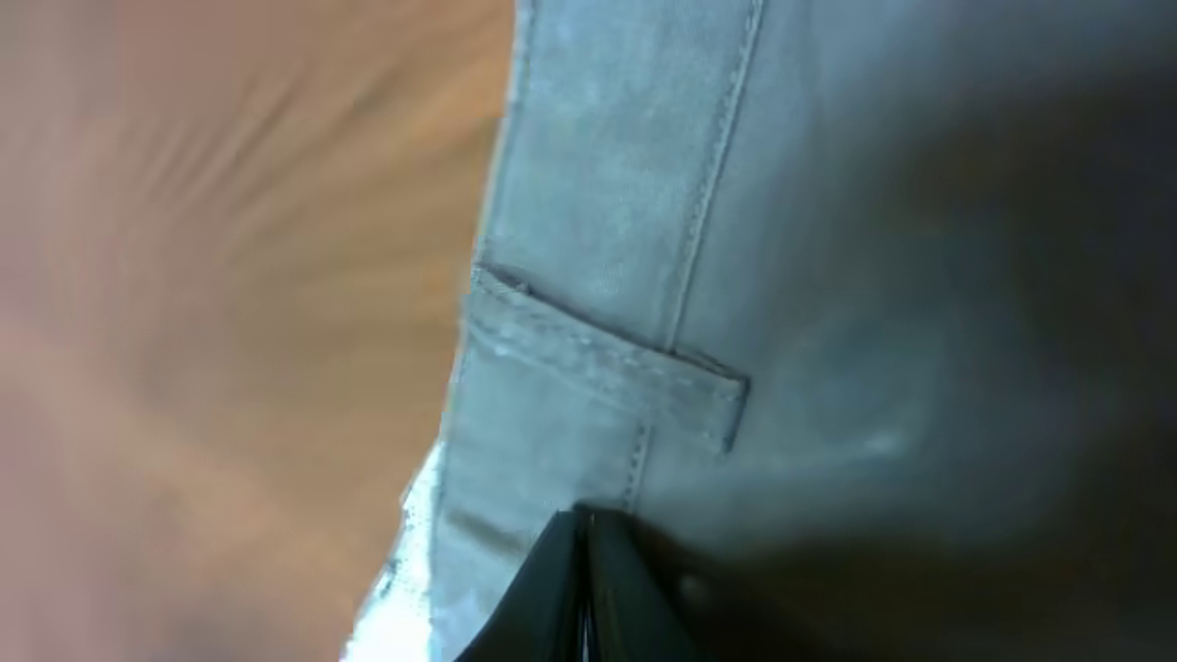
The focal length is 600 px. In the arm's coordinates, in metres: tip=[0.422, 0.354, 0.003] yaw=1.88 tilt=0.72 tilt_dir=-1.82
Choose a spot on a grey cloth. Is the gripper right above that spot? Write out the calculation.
Grey cloth: pixel (819, 350)
Spot straight below the gripper: (616, 527)
Offset right in the picture ≈ 0.033 m
Offset up in the picture ≈ 0.032 m
Picture right, in the arm's axes = (cos(yaw), sin(yaw)) = (cos(1.88), sin(1.88)) = (-0.304, 0.953)
Picture up, in the arm's axes = (-sin(yaw), cos(yaw)) = (-0.953, -0.304)
Move = offset right × picture right + offset up × picture up = 0.033 × (-0.304, 0.953) + 0.032 × (-0.953, -0.304) = (-0.041, 0.022) m
Goal = tip + move = (0.422, 0.354) + (-0.041, 0.022) = (0.381, 0.376) m
Length of the move = √((-0.041)² + 0.022²) = 0.047 m
Lined up (within 0.02 m)? 0.047 ≥ 0.02, so no
